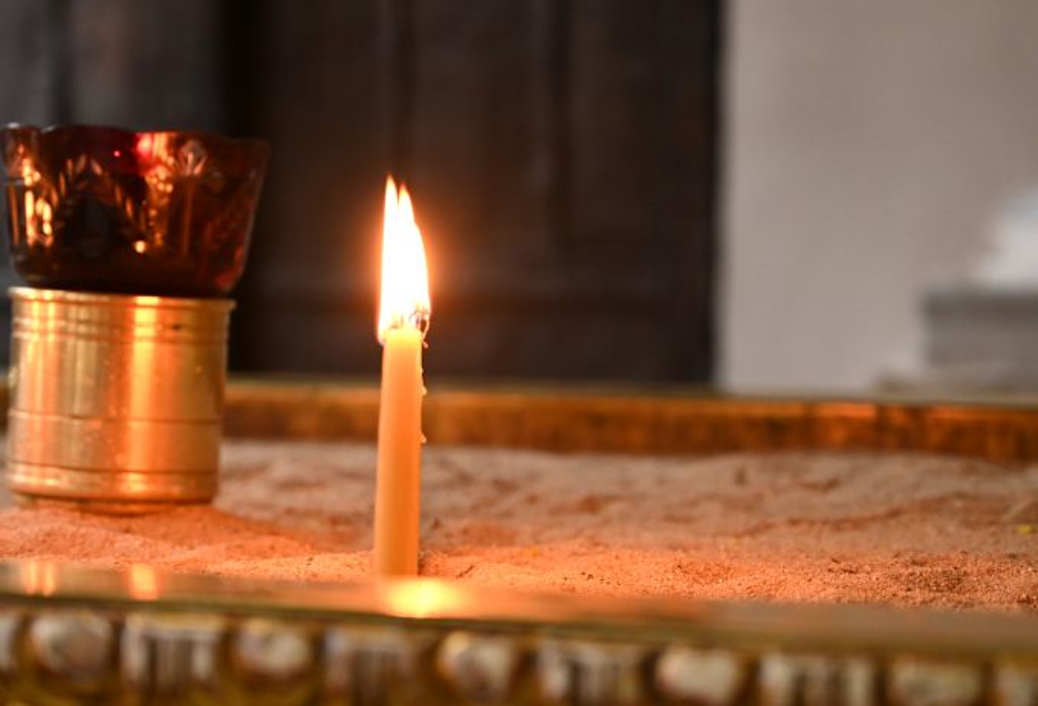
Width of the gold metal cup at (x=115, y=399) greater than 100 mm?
nope

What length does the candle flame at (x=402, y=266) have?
36 mm

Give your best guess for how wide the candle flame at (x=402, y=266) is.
10 mm

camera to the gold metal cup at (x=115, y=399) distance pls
645 mm

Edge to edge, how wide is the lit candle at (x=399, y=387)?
9 mm

